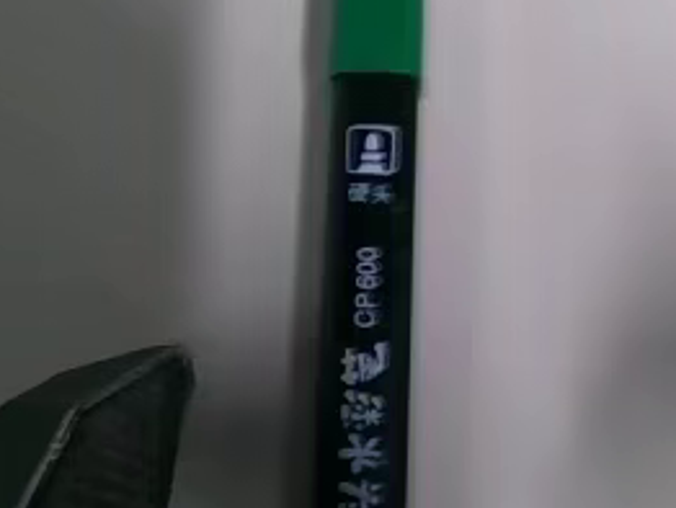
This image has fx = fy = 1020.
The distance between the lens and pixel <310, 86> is 115 mm.
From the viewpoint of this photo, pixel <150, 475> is 87 mm away.
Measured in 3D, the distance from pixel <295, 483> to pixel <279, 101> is 42 mm.
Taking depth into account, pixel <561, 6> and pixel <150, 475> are 73 mm apart.
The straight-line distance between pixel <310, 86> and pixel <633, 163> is 38 mm.
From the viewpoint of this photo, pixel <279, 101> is 114 mm away.
